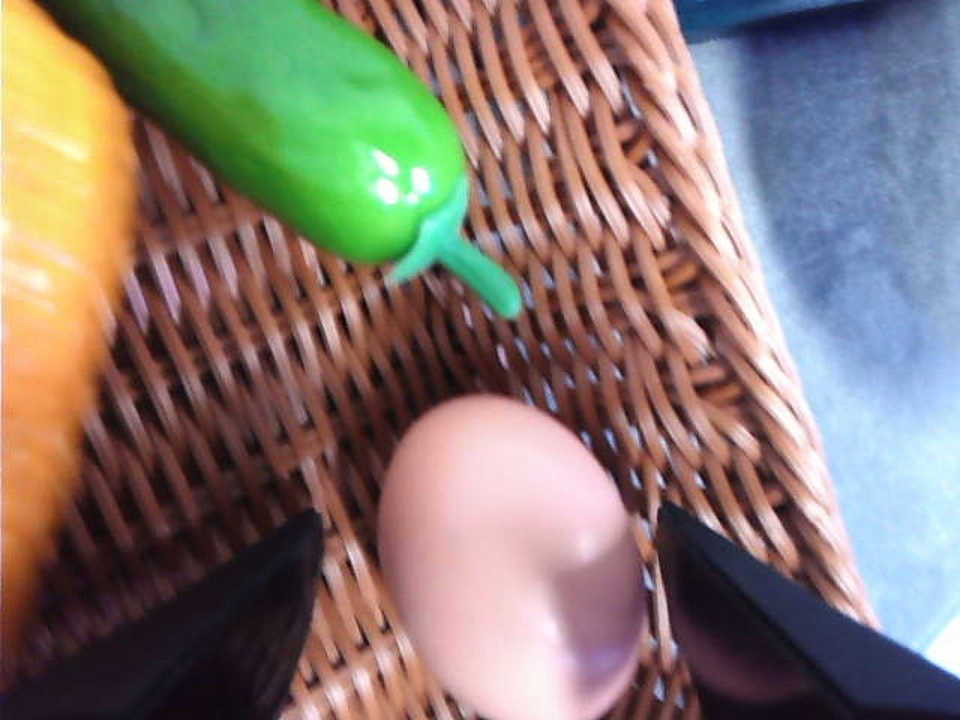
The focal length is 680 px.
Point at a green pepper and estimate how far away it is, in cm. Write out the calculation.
Pixel: (302, 111)
Endpoints: (252, 197), (365, 35)
Apparent size = sqrt((365 - 252)^2 + (197 - 35)^2) = 198 px
Physical size: about 3.0 cm
Depth = focal length * physical size / apparent size = 680 * 3.0 / 198 = 10.3 cm
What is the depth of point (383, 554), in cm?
11.9
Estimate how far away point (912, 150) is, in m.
0.253
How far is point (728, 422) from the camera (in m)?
0.121
